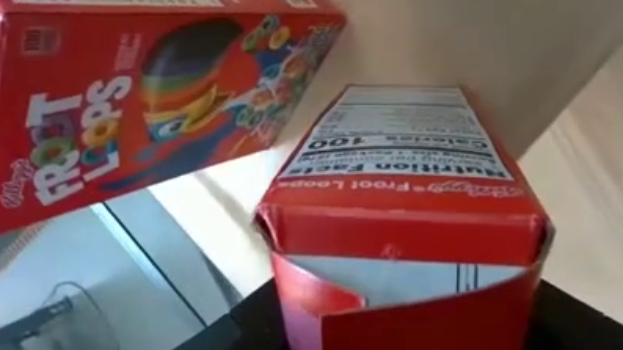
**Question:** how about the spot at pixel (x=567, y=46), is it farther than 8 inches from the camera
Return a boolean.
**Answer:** False

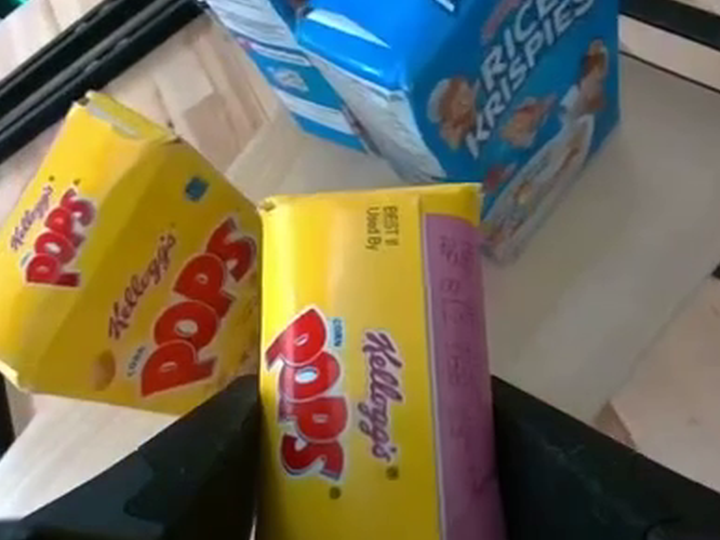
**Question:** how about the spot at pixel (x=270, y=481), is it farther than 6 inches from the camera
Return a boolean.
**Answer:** False

